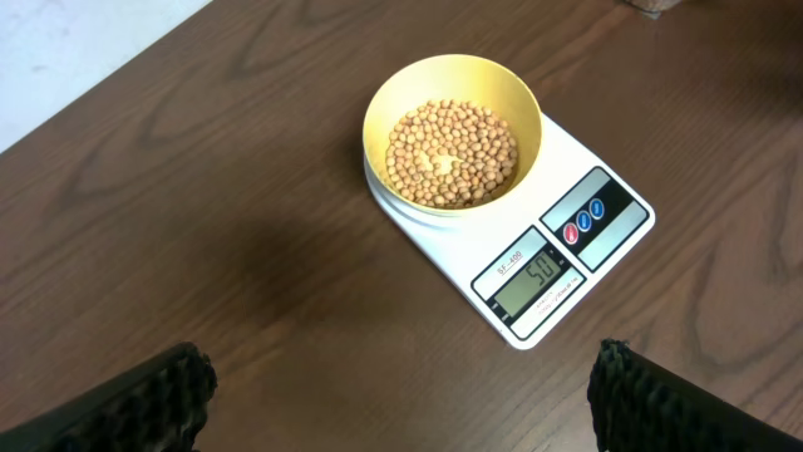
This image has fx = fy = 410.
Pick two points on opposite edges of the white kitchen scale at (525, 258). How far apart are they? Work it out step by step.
Actual size ~ 15.0 cm
Edge pixels: (438, 266), (568, 135)
Apparent size = sqrt((568 - 438)**2 + (266 - 135)**2) = 185 px
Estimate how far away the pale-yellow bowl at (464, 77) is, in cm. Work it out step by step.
Actual size ~ 12.4 cm
Edge pixels: (363, 135), (541, 135)
Apparent size = 541 - 363 = 178 px
Depth = focal length * actual size / apparent size = 410 * 12.4 / 178 = 28.6 cm
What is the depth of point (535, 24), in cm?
40.1
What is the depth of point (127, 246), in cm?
35.5
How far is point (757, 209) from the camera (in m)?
0.316
